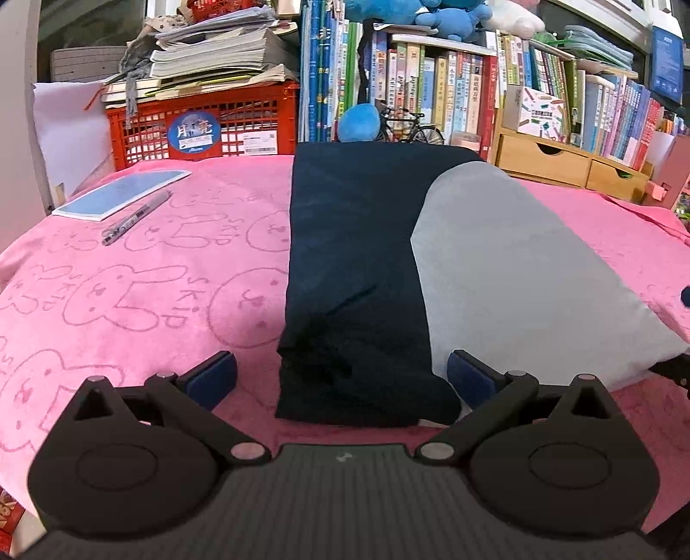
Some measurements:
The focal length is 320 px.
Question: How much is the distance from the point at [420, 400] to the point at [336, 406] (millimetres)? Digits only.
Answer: 35

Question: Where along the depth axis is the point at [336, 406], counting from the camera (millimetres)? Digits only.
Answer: 129

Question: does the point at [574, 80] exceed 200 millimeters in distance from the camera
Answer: Yes

